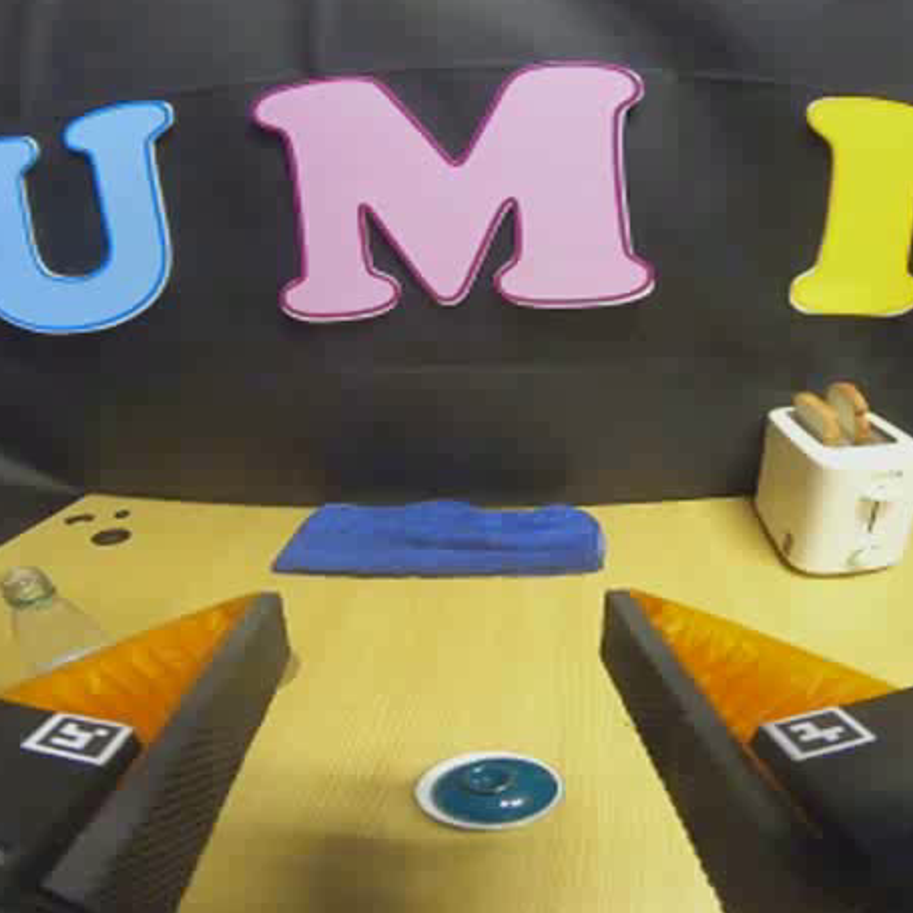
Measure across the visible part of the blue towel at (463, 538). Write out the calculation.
Actual span ≈ 37.3 cm
Opposite edges: (291, 538), (602, 538)
Span in pixels = 602 - 291 = 311 px
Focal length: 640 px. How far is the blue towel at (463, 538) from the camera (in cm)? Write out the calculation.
Depth = focal length × actual span / span in pixels = 640 × 37.3 / 311 = 76.8 cm
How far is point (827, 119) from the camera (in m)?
0.54
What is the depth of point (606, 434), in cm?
70.8
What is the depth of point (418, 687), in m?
0.49
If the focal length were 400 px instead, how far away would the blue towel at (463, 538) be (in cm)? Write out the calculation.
Depth = focal length × actual span / span in pixels = 400 × 37.3 / 311 = 48.0 cm
